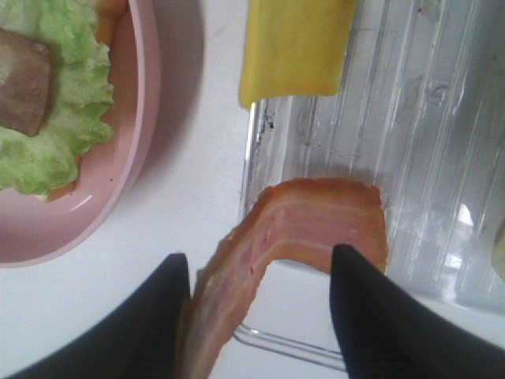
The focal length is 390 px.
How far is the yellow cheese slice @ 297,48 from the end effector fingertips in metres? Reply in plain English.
It measures 0.081 m.

